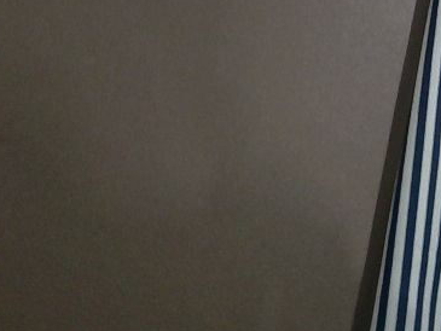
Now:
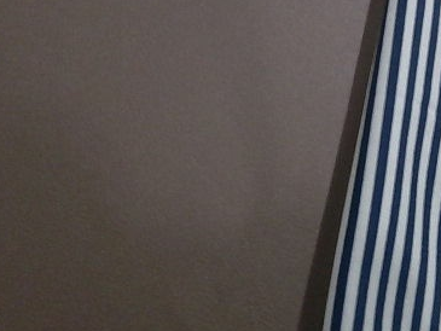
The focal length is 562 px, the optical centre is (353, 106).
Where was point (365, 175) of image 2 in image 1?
[382, 323]
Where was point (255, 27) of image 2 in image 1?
[282, 183]
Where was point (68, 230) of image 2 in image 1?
out of view
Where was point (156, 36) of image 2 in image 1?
[191, 199]
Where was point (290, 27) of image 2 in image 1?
[314, 180]
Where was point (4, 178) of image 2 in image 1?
out of view
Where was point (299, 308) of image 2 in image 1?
out of view
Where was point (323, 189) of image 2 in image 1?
out of view
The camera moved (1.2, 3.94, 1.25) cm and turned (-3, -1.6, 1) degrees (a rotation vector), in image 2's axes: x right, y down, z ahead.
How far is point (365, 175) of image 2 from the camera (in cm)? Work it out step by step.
In image 1: (382, 323)
Lens distortion: small
With the camera's turn undone = (382, 323) rotated by (3, 1.6, -1) degrees = (401, 290)
Disparity in y = 290 - 175 = 115 px
Pixels from centre = 290 - 106 = 184 px
Depth = (focal length * move down - pixels from centre * move ahead) / disparity = (562 * 3.94 - 184 * 1.25) / 115 = (2214.28 - 230) / 115 = 1984.28 / 115 = 17.3 cm
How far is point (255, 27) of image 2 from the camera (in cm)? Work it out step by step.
In image 1: (282, 183)
Lens distortion: small
With the camera's turn undone = (282, 183) rotated by (3, 1.6, -1) degrees = (299, 154)
Disparity in y = 154 - 27 = 127 px
Pixels from centre = 154 - 106 = 48 px
Depth = (focal length * move down - pixels from centre * move ahead) / disparity = (562 * 3.94 - 48 * 1.25) / 127 = (2214.28 - 60) / 127 = 2154.28 / 127 = 17.0 cm
